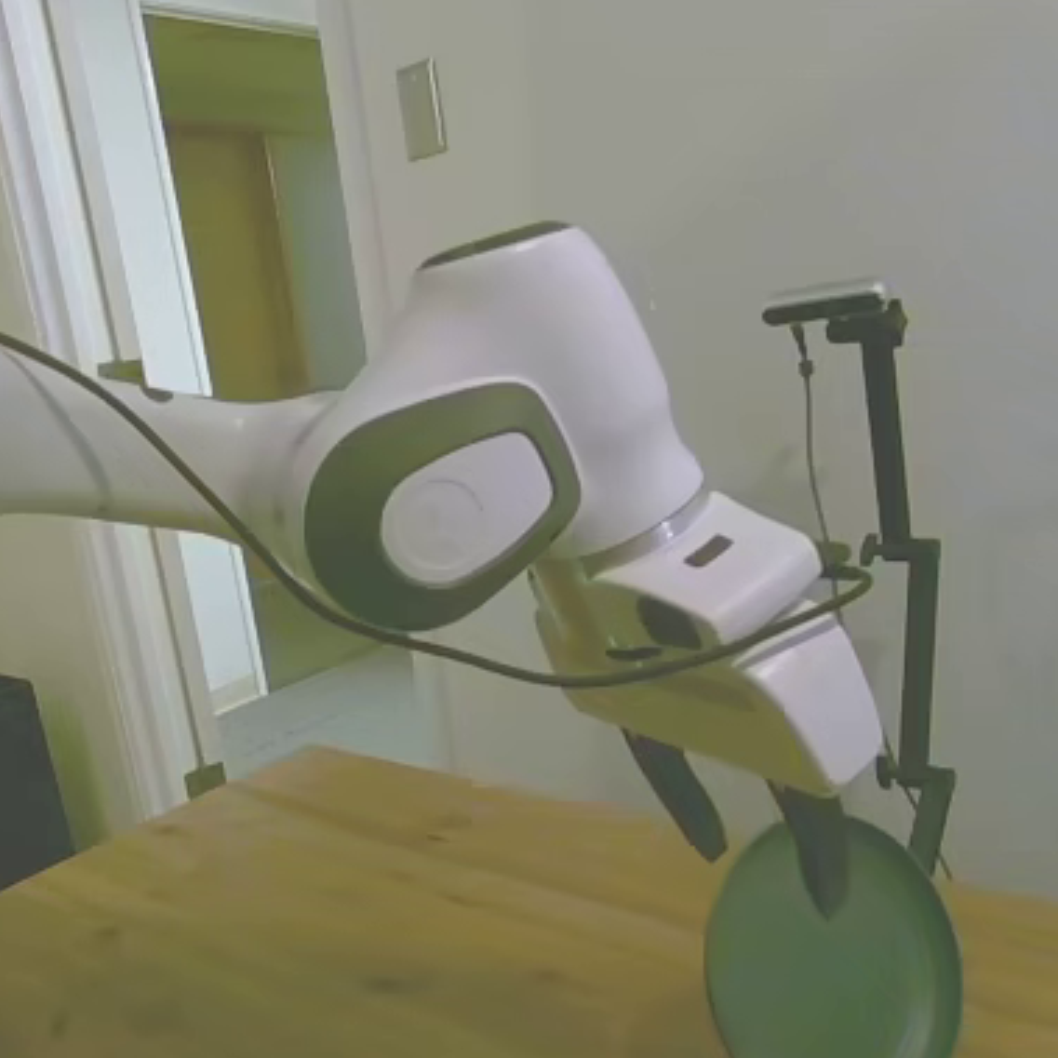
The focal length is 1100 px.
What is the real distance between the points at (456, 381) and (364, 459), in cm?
4.9
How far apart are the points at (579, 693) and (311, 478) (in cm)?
24.0
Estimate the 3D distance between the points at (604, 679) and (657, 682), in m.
0.05
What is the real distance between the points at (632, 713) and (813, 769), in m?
0.12
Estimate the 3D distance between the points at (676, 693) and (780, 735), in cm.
6.3
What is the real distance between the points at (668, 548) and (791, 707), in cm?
8.1
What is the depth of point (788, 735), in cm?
44.6
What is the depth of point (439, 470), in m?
0.40
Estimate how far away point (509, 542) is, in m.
0.42
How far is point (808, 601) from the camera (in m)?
0.44
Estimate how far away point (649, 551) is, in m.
0.45
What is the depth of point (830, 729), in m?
0.44
